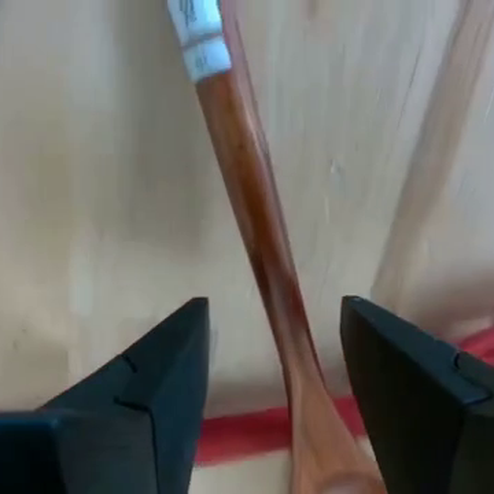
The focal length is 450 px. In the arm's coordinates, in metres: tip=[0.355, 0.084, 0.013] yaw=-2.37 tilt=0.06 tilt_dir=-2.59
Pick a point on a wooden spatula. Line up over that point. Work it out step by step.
Wooden spatula: at (334, 468)
Spot straight below the gripper: (282, 309)
Gap right in the picture ≈ 0.016 m
Gap up in the picture ≈ -0.049 m
Picture right, in the arm's axes = (cos(yaw), sin(yaw)) = (cos(-2.37), sin(-2.37)) = (-0.717, -0.697)
Picture up, in the arm's axes = (-sin(yaw), cos(yaw)) = (0.697, -0.717)
Move = gap right × picture right + gap up × picture up = 0.016 × (-0.717, -0.697) + (-0.049) × (0.697, -0.717) = (-0.046, 0.024) m
New position = tip + move = (0.355, 0.084) + (-0.046, 0.024) = (0.309, 0.108) m
Length of the move = √((-0.046)² + 0.024²) = 0.052 m
Lined up to begin with (within 0.02 m)? 0.052 ≥ 0.02, so no
